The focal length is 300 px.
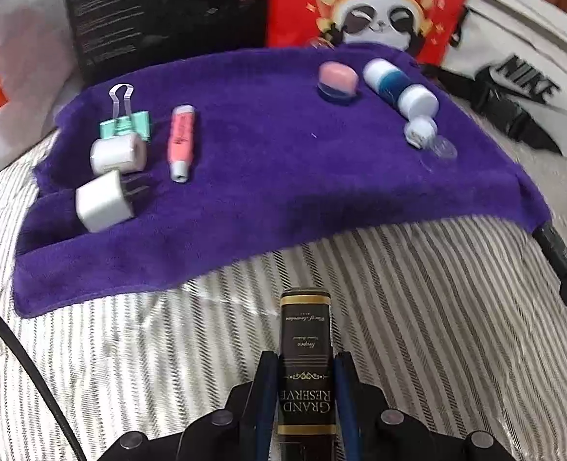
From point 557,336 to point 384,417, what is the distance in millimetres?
173

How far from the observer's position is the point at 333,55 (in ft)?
0.887

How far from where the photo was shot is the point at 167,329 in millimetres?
134

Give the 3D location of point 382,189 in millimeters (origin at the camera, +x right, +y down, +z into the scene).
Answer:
(50, -22, 146)

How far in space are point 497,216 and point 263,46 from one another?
290 millimetres

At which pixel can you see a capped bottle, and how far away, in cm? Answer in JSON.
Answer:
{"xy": [399, 86], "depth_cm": 23.5}

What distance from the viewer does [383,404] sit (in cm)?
7.6

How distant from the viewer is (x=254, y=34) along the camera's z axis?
0.279 metres

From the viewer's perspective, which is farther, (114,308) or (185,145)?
(185,145)

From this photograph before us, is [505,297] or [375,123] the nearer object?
[505,297]

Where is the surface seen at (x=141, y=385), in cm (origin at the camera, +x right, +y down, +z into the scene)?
(-6.9, 7.0, 11.6)

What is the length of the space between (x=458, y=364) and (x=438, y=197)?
0.315 feet

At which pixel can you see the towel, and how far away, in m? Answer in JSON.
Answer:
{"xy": [291, 189], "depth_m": 0.138}

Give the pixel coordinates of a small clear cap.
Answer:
[441, 148]

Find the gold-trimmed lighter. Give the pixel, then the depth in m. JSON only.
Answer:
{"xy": [306, 375], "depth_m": 0.105}

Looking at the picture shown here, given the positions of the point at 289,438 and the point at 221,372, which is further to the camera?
the point at 221,372

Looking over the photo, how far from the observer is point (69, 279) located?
0.127m

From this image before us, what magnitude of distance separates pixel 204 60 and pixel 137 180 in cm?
15.3

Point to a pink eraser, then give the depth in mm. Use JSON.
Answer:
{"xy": [337, 82], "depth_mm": 237}

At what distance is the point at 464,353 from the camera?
128 mm

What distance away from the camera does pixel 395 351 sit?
0.427ft

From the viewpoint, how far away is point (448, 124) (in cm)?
22.8

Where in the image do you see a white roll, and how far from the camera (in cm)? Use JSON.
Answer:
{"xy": [117, 155], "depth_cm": 17.4}
